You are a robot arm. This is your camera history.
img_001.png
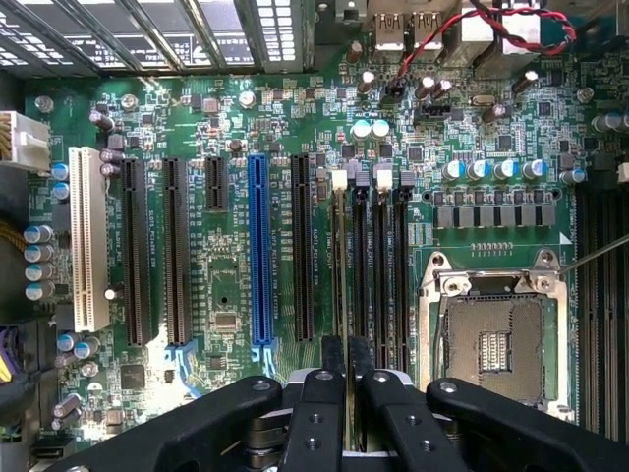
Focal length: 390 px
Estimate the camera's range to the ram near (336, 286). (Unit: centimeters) about 19.6 cm
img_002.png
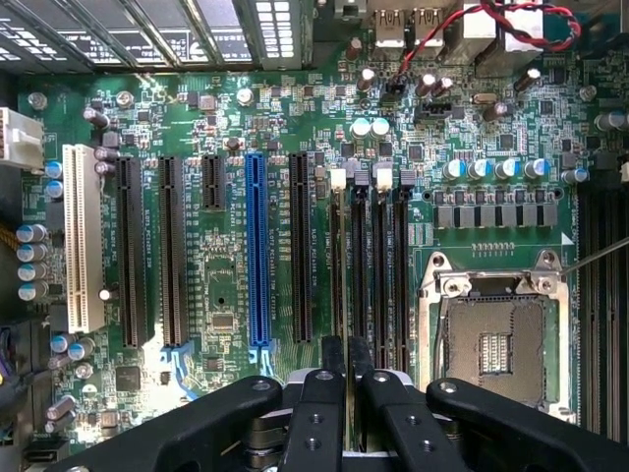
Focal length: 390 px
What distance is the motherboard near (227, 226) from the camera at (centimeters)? about 19.3 cm
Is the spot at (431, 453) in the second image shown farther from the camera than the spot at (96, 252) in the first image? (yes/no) no
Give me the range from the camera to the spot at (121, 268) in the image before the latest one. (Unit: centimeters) about 19.4 cm
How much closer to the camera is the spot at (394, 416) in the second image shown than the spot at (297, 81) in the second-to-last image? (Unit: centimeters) 10.7 cm
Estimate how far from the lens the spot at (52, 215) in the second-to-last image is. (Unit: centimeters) about 19.2 cm
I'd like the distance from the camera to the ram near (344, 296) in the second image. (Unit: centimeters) about 19.1 cm
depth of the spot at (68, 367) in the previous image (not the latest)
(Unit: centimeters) about 19.4 cm
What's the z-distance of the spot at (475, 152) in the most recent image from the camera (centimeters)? about 19.4 cm
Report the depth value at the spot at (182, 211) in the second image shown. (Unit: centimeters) about 19.0 cm
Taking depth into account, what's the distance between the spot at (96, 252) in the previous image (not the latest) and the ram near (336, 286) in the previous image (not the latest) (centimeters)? about 11.8 cm
